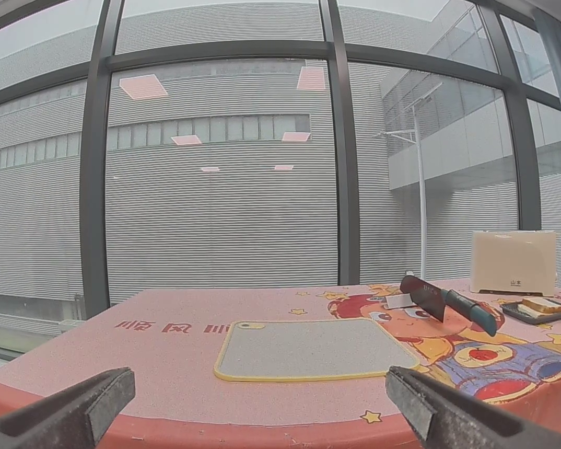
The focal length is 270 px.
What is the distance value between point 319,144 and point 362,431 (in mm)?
1531

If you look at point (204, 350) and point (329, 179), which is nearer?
point (204, 350)

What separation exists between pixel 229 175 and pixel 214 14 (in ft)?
3.660

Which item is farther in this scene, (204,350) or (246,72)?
(246,72)

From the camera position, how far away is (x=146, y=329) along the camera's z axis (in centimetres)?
43.1

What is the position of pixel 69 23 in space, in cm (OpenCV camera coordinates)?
(-147.5, -150.3, 136.1)

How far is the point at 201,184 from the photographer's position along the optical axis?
1.518 m

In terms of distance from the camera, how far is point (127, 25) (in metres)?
1.460

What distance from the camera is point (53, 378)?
9.08 inches

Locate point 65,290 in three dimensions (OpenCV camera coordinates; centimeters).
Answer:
(-136.0, 41.4, 138.6)

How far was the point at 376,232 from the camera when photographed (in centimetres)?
155.7

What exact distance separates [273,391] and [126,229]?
1.524 meters

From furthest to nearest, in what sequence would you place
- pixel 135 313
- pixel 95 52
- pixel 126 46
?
pixel 126 46, pixel 95 52, pixel 135 313

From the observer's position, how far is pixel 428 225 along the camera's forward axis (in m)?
1.596

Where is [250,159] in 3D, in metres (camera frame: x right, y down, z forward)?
(-0.168, -0.373, 1.543)

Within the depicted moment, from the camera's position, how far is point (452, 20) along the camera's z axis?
1.600m

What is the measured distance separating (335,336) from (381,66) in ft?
5.750

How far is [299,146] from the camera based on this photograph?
5.138 feet

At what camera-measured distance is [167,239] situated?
1.497 metres

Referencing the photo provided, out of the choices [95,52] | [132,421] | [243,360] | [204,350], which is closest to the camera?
[132,421]

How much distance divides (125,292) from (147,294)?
99.8 cm

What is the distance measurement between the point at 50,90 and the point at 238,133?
1366mm
